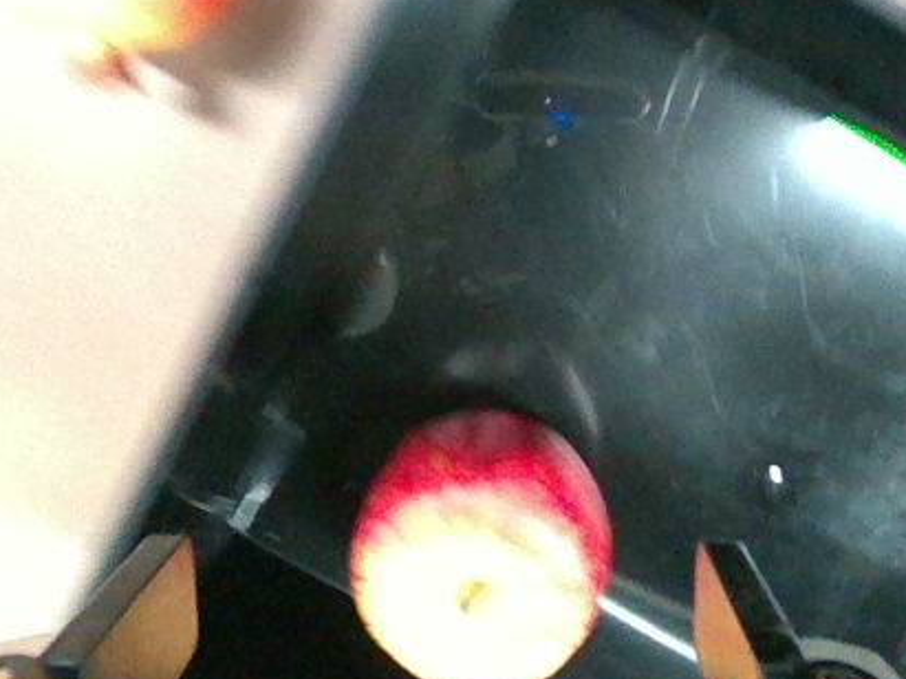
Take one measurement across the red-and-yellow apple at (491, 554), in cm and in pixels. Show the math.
True size ≈ 6.8 cm
Edge pixels: (359, 511), (604, 592)
Size in pixels = √((604 − 359)² + (592 − 511)²) = 258 px
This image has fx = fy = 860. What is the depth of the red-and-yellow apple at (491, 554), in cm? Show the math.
Distance from the camera = focal length × true size / size in pixels = 860 × 6.8 / 258 = 22.7 cm
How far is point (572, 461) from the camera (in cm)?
24.1
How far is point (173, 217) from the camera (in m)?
0.276
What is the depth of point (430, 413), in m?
0.279
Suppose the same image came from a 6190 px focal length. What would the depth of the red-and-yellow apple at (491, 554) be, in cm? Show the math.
Distance from the camera = focal length × true size / size in pixels = 6190 × 6.8 / 258 = 163.1 cm
